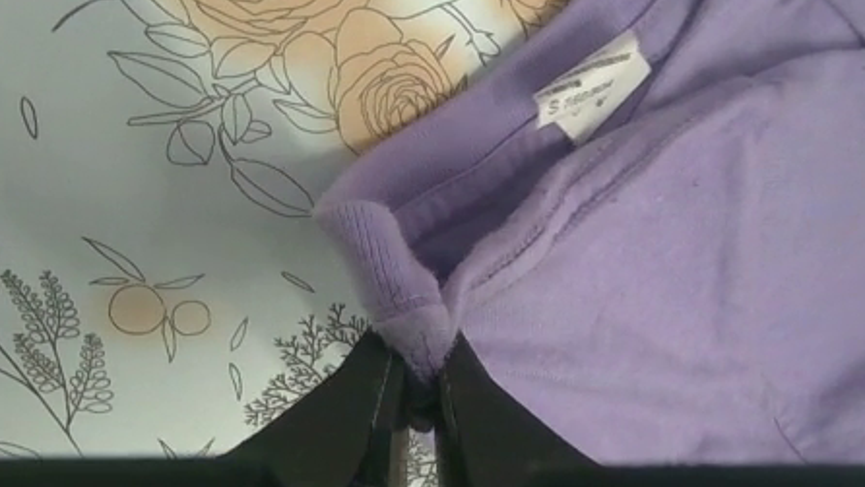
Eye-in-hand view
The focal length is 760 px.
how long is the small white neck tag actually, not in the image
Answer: 2.6 centimeters.
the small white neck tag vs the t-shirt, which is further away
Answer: The t-shirt.
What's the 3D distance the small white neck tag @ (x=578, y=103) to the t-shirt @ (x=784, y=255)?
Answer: 9.1 centimeters.
